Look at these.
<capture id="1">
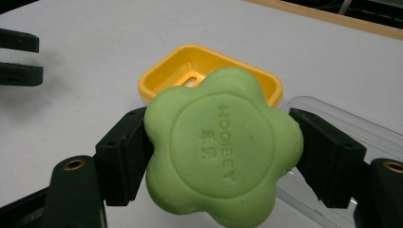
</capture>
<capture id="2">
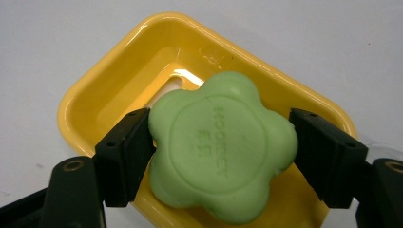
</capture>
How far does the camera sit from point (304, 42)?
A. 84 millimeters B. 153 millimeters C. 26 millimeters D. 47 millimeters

B. 153 millimeters

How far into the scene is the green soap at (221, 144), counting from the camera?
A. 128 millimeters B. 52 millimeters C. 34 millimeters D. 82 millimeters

D. 82 millimeters

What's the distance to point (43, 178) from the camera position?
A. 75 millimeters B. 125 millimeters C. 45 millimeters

B. 125 millimeters

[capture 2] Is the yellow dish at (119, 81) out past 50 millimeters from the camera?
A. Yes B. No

A. Yes

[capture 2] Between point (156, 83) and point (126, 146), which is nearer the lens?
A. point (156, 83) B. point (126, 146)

B. point (126, 146)

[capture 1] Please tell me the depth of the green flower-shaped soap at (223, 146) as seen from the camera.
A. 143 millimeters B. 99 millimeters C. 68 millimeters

C. 68 millimeters

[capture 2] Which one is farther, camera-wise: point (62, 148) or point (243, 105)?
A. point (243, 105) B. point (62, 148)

B. point (62, 148)

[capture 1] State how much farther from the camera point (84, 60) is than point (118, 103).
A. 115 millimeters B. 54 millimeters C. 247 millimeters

B. 54 millimeters

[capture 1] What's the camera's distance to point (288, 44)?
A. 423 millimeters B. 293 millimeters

B. 293 millimeters

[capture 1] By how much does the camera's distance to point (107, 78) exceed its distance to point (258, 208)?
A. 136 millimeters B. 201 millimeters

B. 201 millimeters

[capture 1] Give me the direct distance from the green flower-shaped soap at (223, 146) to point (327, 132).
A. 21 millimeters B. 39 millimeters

B. 39 millimeters

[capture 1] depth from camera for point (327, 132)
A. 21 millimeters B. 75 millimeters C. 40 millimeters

B. 75 millimeters

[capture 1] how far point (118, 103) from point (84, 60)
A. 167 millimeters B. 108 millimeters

B. 108 millimeters

